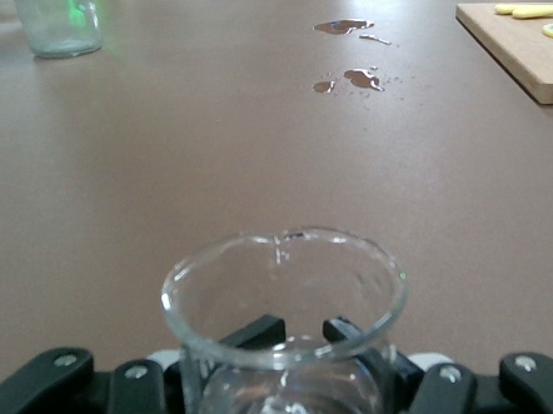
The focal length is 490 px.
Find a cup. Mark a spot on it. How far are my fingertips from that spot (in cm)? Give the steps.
Where the fingertips would meet: pixel (310, 327), depth ≈ 16.4 cm
Cup: pixel (307, 392), depth ≈ 11.4 cm
Forward = object depth - fingertip depth = 11.4 - 16.4 = -5.0 cm
Right of the fingertips ≈ 0.3 cm
Down from the fingertips ≈ -0.3 cm
Distance = √(forward² + right² + down²) = √((-5.0)² + 0.3² + (-0.3)²) = 5.0 cm
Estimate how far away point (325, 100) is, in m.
0.371
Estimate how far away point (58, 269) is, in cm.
20.0
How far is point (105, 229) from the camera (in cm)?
22.5
